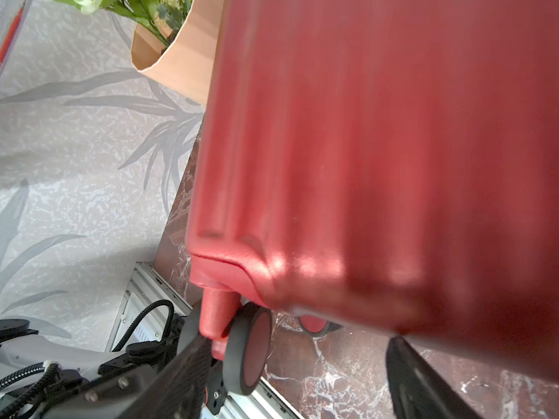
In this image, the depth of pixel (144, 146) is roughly 61.3 cm.
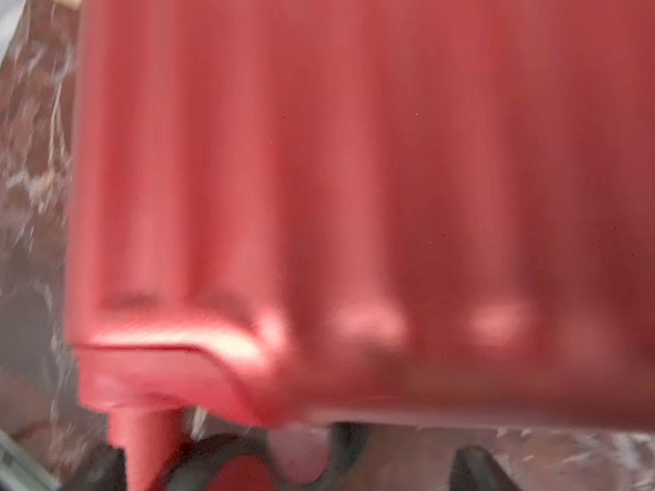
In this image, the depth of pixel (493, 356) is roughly 13.1 cm.
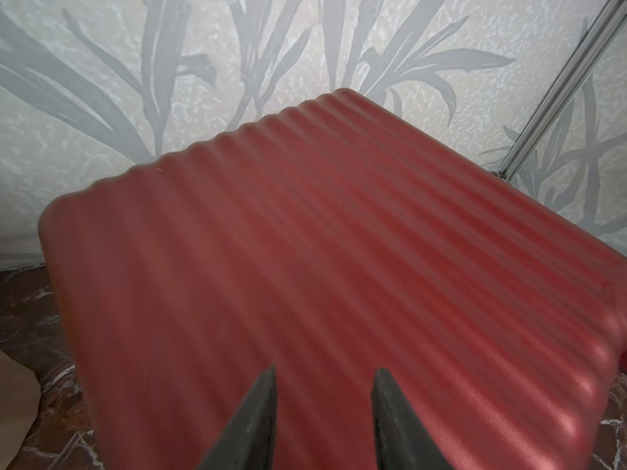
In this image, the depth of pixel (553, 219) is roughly 24.0 cm.
